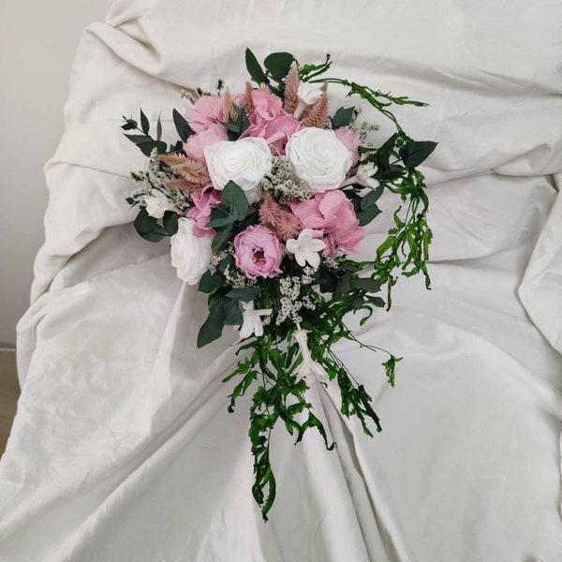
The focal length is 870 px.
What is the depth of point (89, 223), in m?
0.955
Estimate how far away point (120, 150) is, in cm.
95.4
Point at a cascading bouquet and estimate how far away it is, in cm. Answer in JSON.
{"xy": [283, 233], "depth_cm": 80.6}
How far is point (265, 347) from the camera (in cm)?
82.9
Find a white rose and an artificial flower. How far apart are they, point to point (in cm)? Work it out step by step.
White rose: at (190, 252), depth: about 81.5 cm
Artificial flower: at (318, 158), depth: about 78.3 cm
Difference in the image plane: about 14.5 cm
Depth difference = 81.5 - 78.3 = 3.2 cm
Distance = sqrt(difference in the image plane^2 + depth difference^2) = sqrt(14.5^2 + 3.2^2) = 14.8 cm
